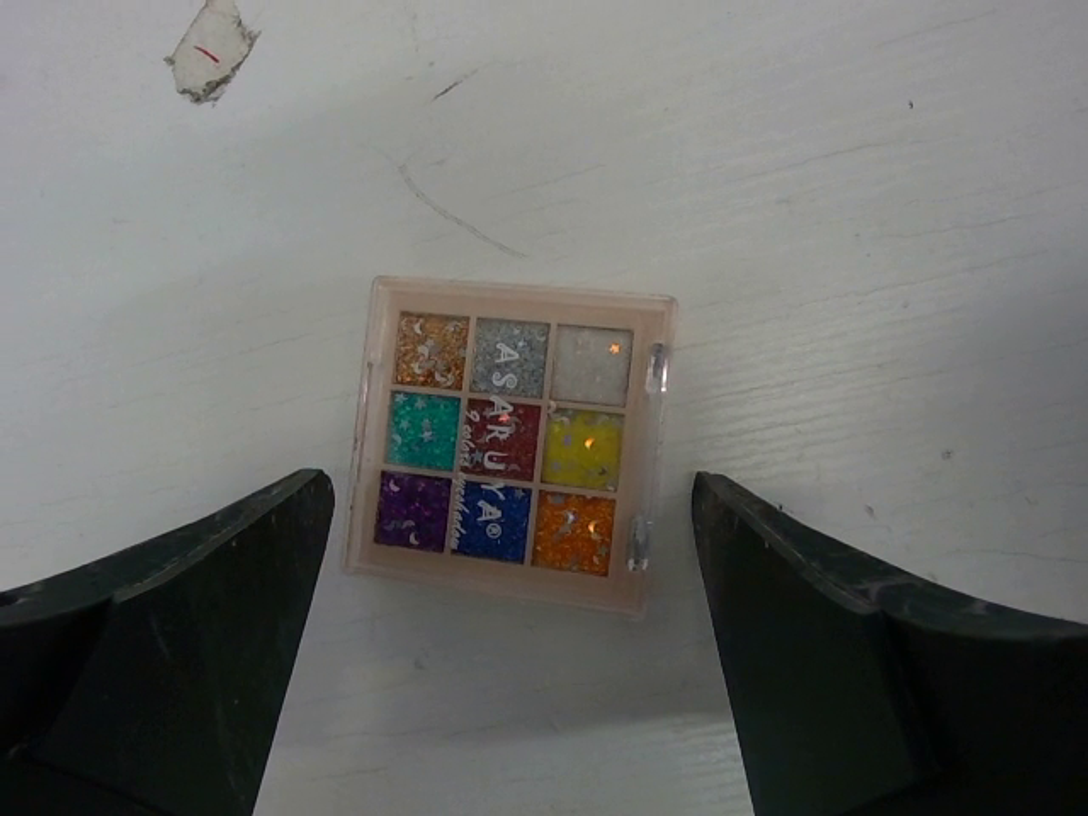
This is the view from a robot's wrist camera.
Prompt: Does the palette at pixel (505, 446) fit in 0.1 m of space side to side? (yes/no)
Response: yes

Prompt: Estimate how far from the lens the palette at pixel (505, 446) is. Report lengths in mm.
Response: about 157 mm

